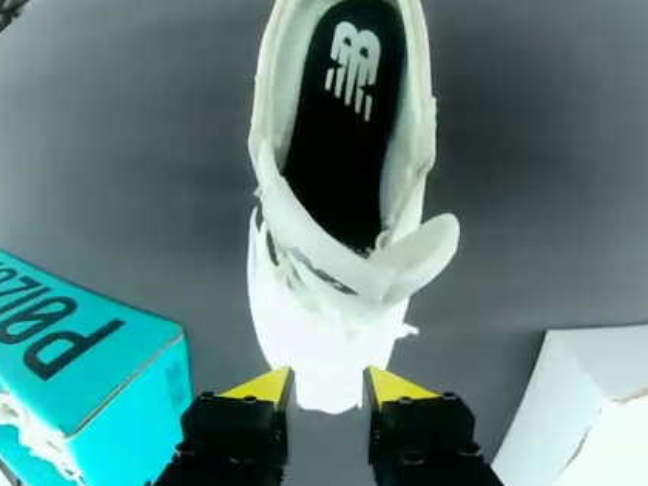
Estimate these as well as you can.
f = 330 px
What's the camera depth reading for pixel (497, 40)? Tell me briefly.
I'd say 18.2 cm.
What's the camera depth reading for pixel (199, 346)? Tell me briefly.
I'd say 26.9 cm.
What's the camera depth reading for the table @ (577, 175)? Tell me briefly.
I'd say 19.2 cm.
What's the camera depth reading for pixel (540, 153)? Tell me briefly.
I'd say 19.5 cm.
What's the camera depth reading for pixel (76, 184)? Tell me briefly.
I'd say 25.8 cm.
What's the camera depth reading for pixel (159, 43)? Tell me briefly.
I'd say 21.8 cm.
